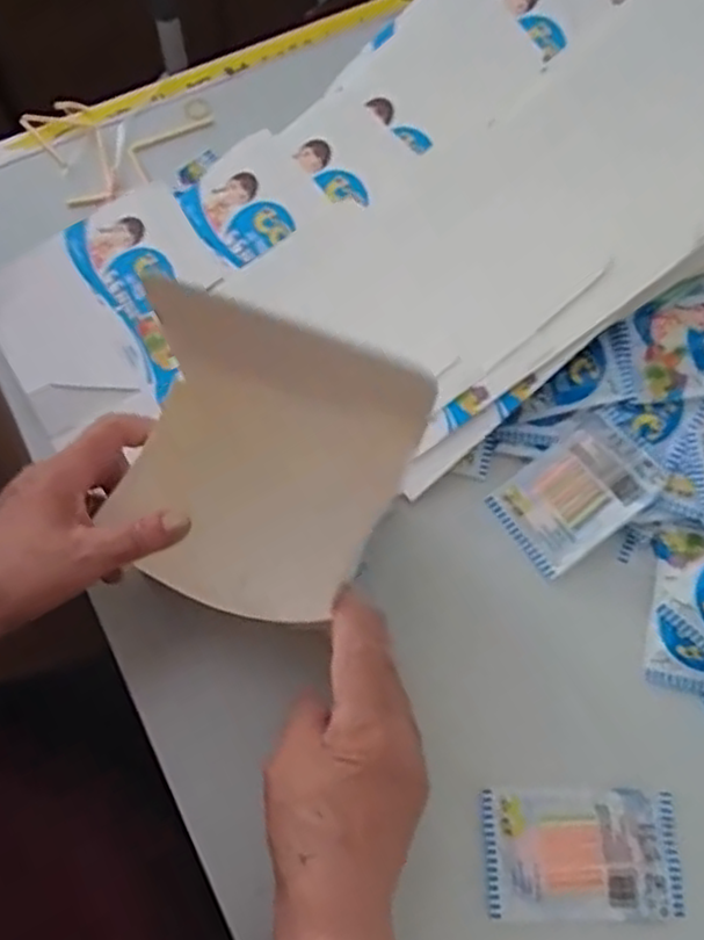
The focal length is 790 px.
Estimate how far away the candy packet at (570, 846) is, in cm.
42.3
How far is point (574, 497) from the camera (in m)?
0.488
